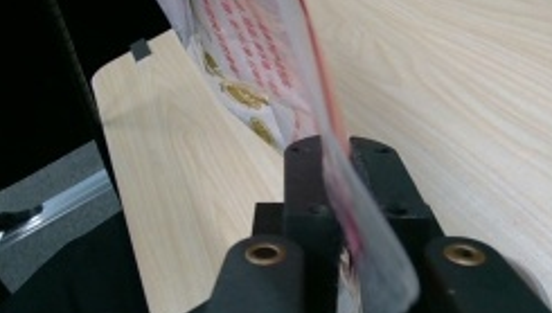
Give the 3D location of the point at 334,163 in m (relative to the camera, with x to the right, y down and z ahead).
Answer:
(0.010, 0.001, 0.084)

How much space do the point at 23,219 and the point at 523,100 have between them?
4.732 feet

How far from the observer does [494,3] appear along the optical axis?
0.410 metres

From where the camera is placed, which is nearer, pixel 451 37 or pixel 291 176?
pixel 291 176

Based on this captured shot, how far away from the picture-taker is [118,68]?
56.7 cm

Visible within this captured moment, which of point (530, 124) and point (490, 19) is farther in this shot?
point (490, 19)

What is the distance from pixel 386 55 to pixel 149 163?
22.2 centimetres

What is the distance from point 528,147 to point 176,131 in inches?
11.21

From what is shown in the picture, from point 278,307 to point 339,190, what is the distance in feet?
0.087

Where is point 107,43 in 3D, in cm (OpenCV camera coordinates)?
(-40.4, -27.1, 118.3)

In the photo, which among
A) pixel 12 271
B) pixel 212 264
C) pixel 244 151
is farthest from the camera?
pixel 12 271

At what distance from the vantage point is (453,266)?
70 mm

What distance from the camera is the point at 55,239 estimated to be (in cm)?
135.1

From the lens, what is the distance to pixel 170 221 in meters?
0.366

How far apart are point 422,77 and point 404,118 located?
0.148 ft

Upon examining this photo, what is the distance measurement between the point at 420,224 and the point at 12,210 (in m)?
1.622

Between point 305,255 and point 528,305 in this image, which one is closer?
point 528,305

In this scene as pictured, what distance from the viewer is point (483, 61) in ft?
1.203

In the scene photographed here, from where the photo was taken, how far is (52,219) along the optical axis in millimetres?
1405

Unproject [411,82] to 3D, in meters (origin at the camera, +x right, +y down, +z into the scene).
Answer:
(0.106, -0.058, 0.379)

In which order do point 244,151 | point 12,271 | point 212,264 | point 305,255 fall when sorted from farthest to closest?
point 12,271 → point 244,151 → point 212,264 → point 305,255

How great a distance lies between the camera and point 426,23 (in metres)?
0.423

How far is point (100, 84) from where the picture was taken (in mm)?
553
